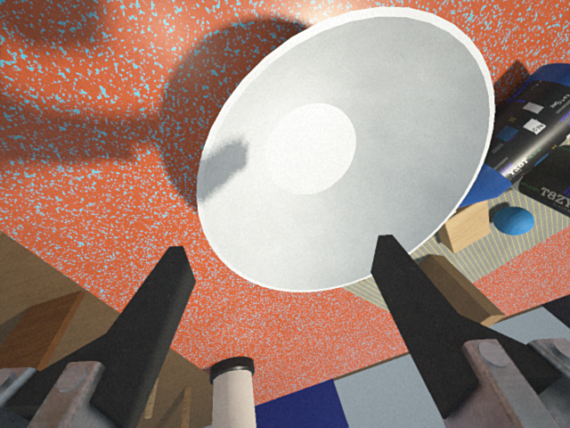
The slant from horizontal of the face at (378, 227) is 60°.
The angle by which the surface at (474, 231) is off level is 0°.
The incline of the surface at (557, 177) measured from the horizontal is 90°.
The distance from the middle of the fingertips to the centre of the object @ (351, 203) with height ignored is 2.4 inches.
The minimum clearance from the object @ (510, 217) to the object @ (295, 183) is 9.1 inches.
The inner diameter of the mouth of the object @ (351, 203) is 7.3 inches.
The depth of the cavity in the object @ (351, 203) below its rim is 3.2 inches.
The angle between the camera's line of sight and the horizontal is 51°.
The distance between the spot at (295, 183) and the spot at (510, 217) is 12.8 inches.
